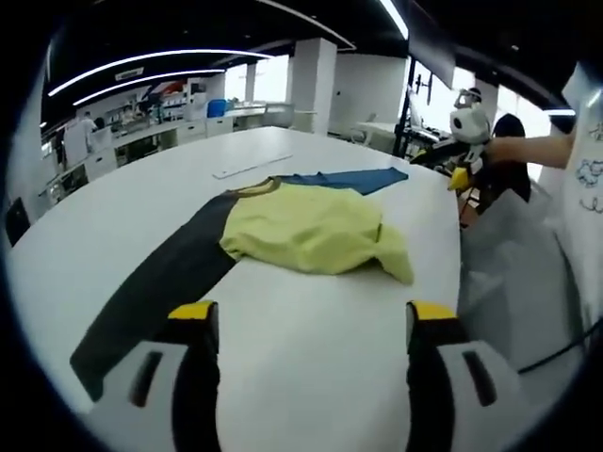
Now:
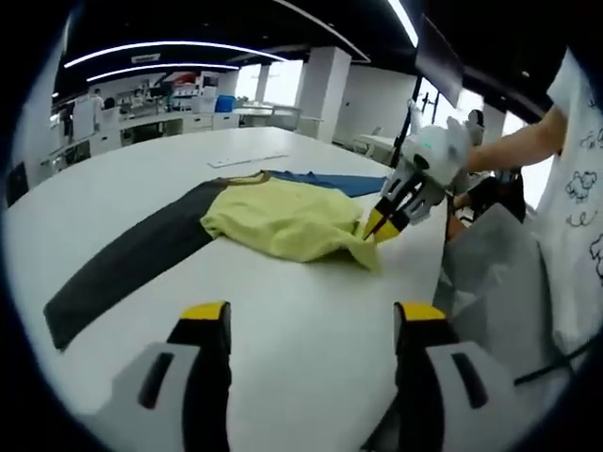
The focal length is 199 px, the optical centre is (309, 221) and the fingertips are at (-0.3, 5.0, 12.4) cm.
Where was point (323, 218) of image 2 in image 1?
[347, 224]
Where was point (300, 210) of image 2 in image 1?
[319, 217]
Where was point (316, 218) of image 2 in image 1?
[339, 225]
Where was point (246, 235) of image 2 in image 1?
[270, 252]
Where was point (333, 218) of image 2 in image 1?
[356, 224]
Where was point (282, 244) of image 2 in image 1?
[310, 257]
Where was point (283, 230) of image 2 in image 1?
[308, 241]
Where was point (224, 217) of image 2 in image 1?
[244, 235]
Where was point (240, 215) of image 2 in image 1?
[260, 230]
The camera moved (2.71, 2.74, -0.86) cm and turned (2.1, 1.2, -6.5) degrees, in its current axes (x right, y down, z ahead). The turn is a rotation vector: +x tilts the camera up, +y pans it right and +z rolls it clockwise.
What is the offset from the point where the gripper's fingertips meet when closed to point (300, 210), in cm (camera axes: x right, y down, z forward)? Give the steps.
Same point in image 1: (319, 217)
Lens distortion: small
Corrected for the turn = (319, 217) rotated by (-2.1, -1.2, 6.5) degrees = (315, 225)
Shift in x = 315 − 300 = 15 px
Pixels from centre = 315 − 309 = 6 px
Depth = (focal length × move right − pixels from centre × move ahead) / shift = (199 × 2.71 − 6 × (-0.86)) / 15 = (539.29 − (-5.16)) / 15 = 544.45 / 15 = 36.3 cm
Right of the camera ≈ -1.8 cm
Down from the camera ≈ -2.0 cm
Offset = (right, down, depth) − fingertips = (-1.8, -2.0, 36.3) − (-0.3, 5.0, 12.4) = (-1.5, -7.0, 23.9) cm
Would closing now pinch that exact spot? no
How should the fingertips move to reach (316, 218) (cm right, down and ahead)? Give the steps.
Same point in image 1: (339, 225)
Lens distortion: small
Corrected for the turn = (339, 225) rotated by (-2.1, -1.2, 6.5) degrees = (334, 235)
Shift in x = 334 − 316 = 18 px
Pixels from centre = 334 − 309 = 25 px
Depth = (focal length × move right − pixels from centre × move ahead) / shift = (199 × 2.71 − 25 × (-0.86)) / 18 = (539.29 − (-21.5)) / 18 = 560.79 / 18 = 31.2 cm
Right of the camera = (x − centre x) × depth / focal length = (316 − 309) × 31.2 / 199 = 1.1 cm
Down from the camera = (y − centre y) × depth / focal length = (218 − 221) × 31.2 / 199 = -0.5 cm
Offset = (right, down, depth) − fingertips = (1.1, -0.5, 31.2) − (-0.3, 5.0, 12.4) = (1.4, -5.5, 18.8) cm
Would closing now pinch that exact spot? no
